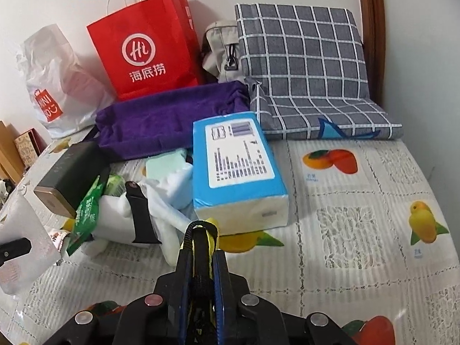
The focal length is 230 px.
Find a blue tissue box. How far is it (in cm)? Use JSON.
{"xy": [238, 186], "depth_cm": 20.7}
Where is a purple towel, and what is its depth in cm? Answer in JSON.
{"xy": [149, 125], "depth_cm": 45.0}
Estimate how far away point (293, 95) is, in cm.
38.0
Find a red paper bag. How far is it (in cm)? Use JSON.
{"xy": [147, 45], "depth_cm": 41.8}
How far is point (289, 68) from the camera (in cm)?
35.7
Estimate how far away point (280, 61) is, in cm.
35.4
